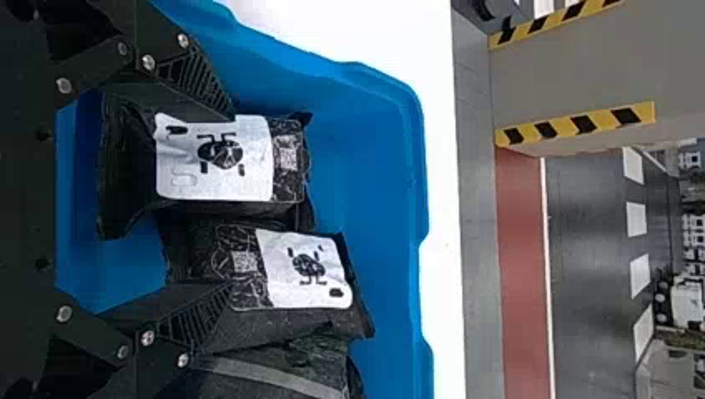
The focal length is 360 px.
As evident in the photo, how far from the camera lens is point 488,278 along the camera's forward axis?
213.6 cm

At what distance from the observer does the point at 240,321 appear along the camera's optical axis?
19.7 cm

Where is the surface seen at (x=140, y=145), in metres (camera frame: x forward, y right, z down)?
(0.186, -0.113, -0.027)

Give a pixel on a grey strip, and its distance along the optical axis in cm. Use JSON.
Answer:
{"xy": [275, 376], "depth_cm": 21.0}

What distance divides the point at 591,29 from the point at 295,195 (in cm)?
232.0

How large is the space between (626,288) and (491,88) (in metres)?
4.595

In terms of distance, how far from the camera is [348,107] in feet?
0.917

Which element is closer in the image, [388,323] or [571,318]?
[388,323]

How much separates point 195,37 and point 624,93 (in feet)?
7.259

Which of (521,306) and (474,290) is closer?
(474,290)

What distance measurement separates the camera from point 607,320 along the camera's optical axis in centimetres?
430.2

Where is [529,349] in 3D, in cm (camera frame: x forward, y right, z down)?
(255.6, 122.2, 108.6)

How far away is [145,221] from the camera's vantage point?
0.211 metres

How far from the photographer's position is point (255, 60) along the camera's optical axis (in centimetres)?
20.4

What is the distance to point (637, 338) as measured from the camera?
18.075ft

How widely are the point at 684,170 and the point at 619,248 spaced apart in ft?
24.980

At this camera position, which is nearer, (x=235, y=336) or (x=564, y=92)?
(x=235, y=336)

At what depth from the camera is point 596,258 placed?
13.471ft
